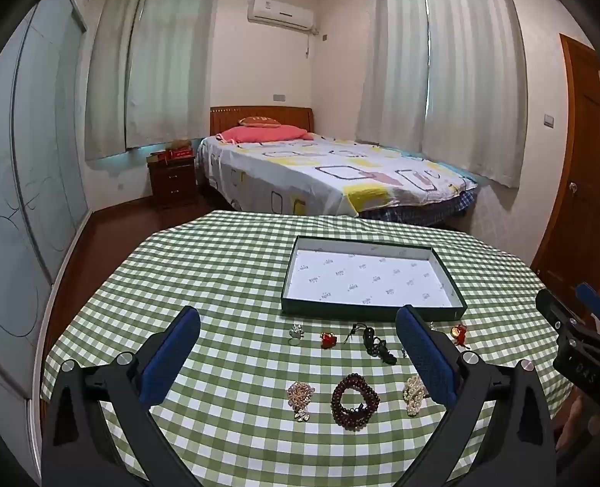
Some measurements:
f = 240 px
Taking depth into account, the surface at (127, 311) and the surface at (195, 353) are 0.173m apart.
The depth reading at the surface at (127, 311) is 0.330m.
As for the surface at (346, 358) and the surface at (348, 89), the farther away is the surface at (348, 89).
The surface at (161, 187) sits 1.865m from the camera.
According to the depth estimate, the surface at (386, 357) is 0.287m from the camera.
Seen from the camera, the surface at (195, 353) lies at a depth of 0.284m.
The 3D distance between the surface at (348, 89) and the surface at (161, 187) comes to 2.211m.
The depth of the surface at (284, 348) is 0.310m.
